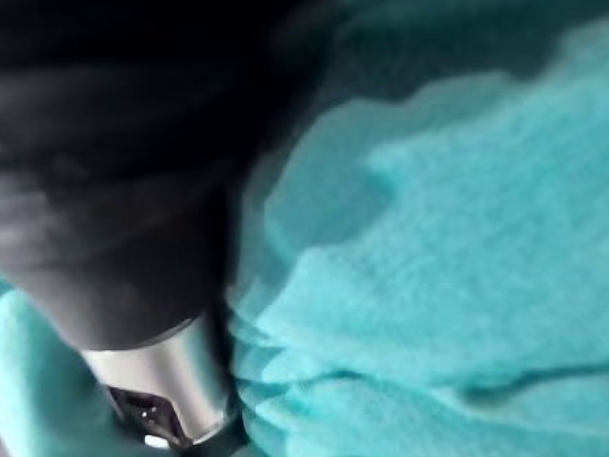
In this picture, how far from the camera is the spot at pixel [167, 433]?
A) 71 mm B) 128 mm
A)
The spot at pixel [43, 357] closer than 100 mm to the lens?
A) No B) Yes
B)
Depth to the spot at pixel [571, 134], please.
A) 29 mm B) 43 mm
B)
Give the depth of the spot at pixel [203, 357] relative to the camera.
A) 114 mm B) 66 mm
B)
From where this photo was taken, how far away is the spot at pixel [126, 163]?
A) 104 mm B) 51 mm
B)
Along the viewing direction, how far away is the spot at pixel [348, 253]?
A) 33 mm B) 52 mm C) 127 mm D) 81 mm
B)
